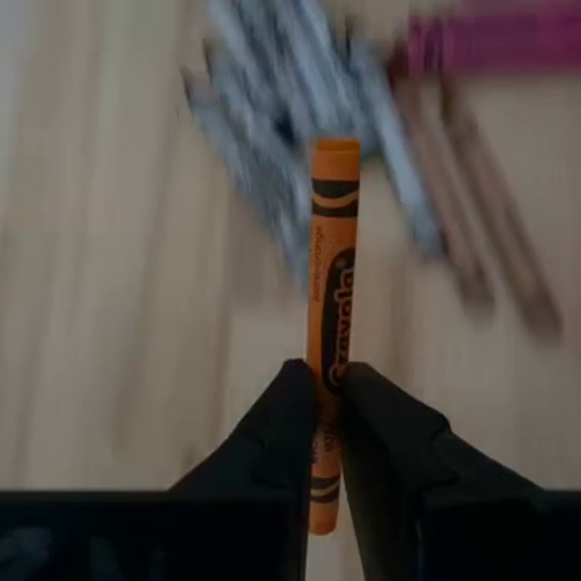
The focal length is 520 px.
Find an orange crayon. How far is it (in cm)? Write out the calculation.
Pixel: (330, 307)
Opposite edges: (324, 535), (336, 140)
Span in the image = √((336 - 324)² + (535 - 140)²) = 395 px
Physical span ≈ 7.8 cm
Depth = focal length · physical span / span in the image = 520 · 7.8 / 395 = 10.3 cm
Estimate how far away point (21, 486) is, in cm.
18.2
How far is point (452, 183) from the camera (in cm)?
17.8
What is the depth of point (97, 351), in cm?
18.7
